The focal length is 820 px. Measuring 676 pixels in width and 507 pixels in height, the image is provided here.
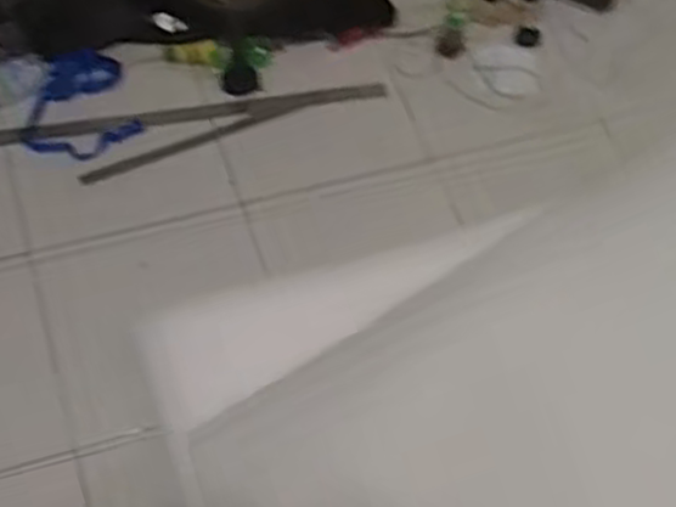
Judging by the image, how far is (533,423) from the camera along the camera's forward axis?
0.96 metres

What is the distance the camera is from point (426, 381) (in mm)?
990

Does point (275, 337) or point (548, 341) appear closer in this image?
point (548, 341)

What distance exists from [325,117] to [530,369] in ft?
3.01

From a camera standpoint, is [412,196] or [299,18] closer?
[412,196]

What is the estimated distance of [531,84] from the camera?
6.042ft

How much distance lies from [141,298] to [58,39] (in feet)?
2.53

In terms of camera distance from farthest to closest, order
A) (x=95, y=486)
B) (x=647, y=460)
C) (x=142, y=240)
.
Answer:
1. (x=142, y=240)
2. (x=95, y=486)
3. (x=647, y=460)

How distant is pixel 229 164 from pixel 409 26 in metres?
0.53

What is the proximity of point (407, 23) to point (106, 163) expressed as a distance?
0.72 m

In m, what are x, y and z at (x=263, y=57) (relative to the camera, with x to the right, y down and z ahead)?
(-0.150, -0.394, 1.792)

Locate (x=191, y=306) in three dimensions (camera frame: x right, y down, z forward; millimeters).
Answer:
(-257, 100, 1472)

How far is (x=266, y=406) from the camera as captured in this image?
3.253 ft

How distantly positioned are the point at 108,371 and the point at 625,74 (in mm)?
1223

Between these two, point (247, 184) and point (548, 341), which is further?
point (247, 184)

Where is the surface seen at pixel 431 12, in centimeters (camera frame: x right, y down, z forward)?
(21.1, -52.2, 191.5)

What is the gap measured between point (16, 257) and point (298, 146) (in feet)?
1.89

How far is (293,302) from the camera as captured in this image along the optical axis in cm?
143.7

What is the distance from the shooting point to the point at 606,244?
1.05 meters

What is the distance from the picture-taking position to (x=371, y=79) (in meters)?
1.80

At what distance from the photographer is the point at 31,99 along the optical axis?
169.6cm

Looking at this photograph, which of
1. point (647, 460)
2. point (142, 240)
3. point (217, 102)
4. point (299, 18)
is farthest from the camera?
point (299, 18)

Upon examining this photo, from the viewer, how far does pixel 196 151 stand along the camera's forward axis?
1.69 meters
